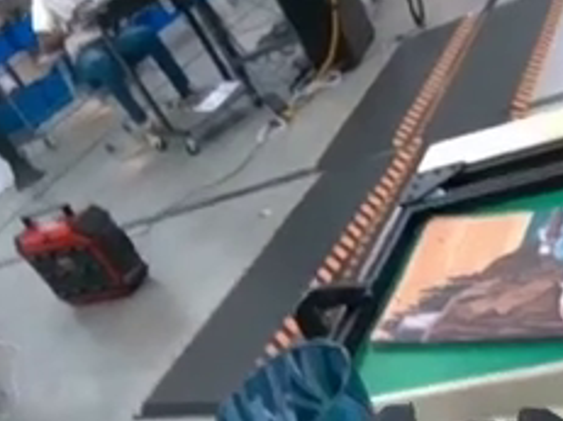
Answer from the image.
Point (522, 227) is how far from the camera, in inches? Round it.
I'd say 33 inches.
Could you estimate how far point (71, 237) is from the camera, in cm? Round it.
406 centimetres or so.
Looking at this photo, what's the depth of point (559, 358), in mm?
Approximately 618 millimetres.
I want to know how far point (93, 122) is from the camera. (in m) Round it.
The depth is 6.43 metres.
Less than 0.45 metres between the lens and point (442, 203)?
no
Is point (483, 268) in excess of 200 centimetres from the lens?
no
